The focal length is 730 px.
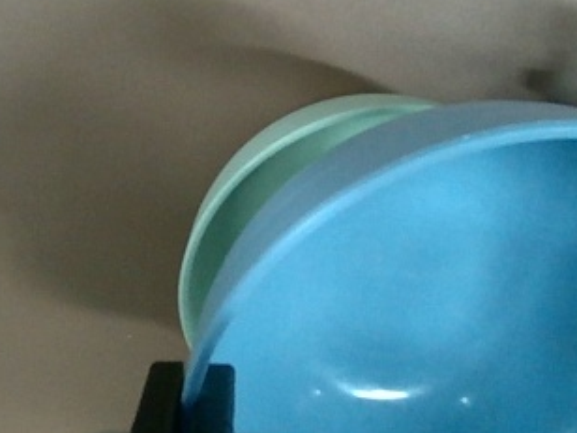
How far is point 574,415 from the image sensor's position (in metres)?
0.197

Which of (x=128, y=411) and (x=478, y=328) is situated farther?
(x=128, y=411)

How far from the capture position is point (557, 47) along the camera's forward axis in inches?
11.02

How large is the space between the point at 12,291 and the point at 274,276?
151 mm

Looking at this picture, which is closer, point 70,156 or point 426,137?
point 426,137

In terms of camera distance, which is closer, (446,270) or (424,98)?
(446,270)

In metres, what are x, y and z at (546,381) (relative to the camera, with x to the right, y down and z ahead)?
(0.068, 0.043, 0.200)

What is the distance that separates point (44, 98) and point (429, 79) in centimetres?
14.4

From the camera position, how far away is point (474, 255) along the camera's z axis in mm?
197

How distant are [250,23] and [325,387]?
127 mm

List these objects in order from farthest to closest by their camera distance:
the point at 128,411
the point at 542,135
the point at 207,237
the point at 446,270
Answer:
the point at 128,411 > the point at 207,237 > the point at 446,270 > the point at 542,135

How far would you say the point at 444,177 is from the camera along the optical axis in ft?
0.595

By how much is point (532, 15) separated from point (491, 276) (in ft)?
0.399

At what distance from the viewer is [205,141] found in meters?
0.272

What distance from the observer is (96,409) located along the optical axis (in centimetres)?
32.7

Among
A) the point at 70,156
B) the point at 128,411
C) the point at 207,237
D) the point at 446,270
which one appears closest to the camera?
the point at 446,270

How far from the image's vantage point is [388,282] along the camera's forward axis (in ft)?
0.651

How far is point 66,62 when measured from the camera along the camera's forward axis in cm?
24.8

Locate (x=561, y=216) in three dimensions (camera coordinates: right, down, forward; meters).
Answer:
(0.067, 0.000, 0.185)

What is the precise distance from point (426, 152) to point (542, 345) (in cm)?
10.0

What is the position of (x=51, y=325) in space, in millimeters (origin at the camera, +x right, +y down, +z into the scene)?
(-99, 45, 301)

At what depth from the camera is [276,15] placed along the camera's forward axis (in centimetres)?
25.3
